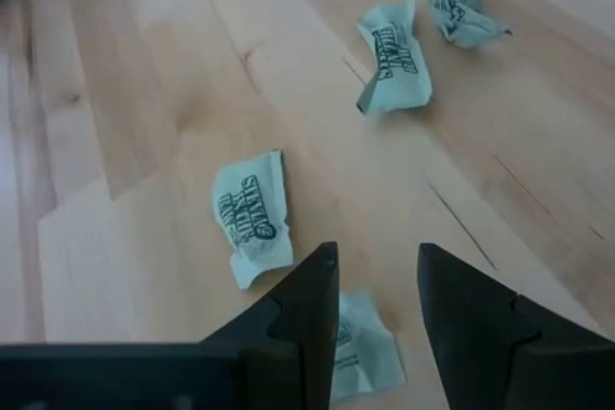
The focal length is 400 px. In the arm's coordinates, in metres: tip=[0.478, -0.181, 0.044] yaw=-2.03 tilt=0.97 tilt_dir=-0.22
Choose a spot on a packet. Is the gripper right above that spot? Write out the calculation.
Packet: at (362, 350)
Where the gripper would land: (398, 288)
Gap right in the picture ≈ -0.012 m
Gap up in the picture ≈ -0.018 m
Picture right, in the arm's axes = (cos(yaw), sin(yaw)) = (cos(-2.03), sin(-2.03)) = (-0.443, -0.896)
Picture up, in the arm's axes = (-sin(yaw), cos(yaw)) = (0.896, -0.443)
Move = gap right × picture right + gap up × picture up = -0.012 × (-0.443, -0.896) + (-0.018) × (0.896, -0.443) = (-0.011, 0.019) m
Goal = tip + move = (0.478, -0.181) + (-0.011, 0.019) = (0.467, -0.162) m
Length of the move = √((-0.011)² + 0.019²) = 0.022 m
Lined up (within 0.02 m)? 0.022 ≥ 0.02, so no
